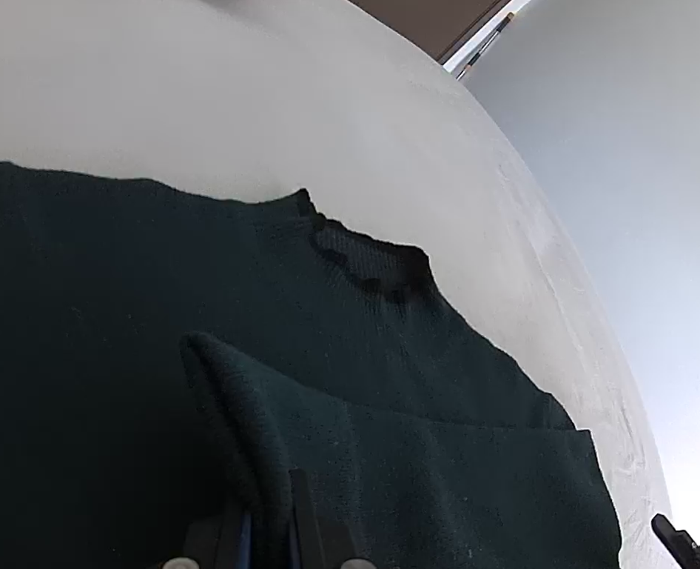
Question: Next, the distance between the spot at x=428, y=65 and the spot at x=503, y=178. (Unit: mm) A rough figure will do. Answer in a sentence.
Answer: From the spot at x=428, y=65 to the spot at x=503, y=178 it is 526 mm.

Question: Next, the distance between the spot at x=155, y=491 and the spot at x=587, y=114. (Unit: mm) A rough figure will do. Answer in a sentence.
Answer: From the spot at x=155, y=491 to the spot at x=587, y=114 it is 2341 mm.

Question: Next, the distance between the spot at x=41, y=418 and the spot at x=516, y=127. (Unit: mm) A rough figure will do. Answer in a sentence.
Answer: From the spot at x=41, y=418 to the spot at x=516, y=127 it is 2556 mm.

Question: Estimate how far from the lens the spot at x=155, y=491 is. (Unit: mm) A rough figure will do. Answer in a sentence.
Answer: The distance from the camera to the spot at x=155, y=491 is 122 mm.

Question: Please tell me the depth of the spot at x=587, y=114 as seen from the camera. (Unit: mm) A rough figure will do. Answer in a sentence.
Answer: From the lens, the spot at x=587, y=114 is about 1888 mm away.

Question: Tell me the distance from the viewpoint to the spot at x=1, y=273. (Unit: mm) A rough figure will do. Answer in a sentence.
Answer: The camera sees the spot at x=1, y=273 at a depth of 125 mm.

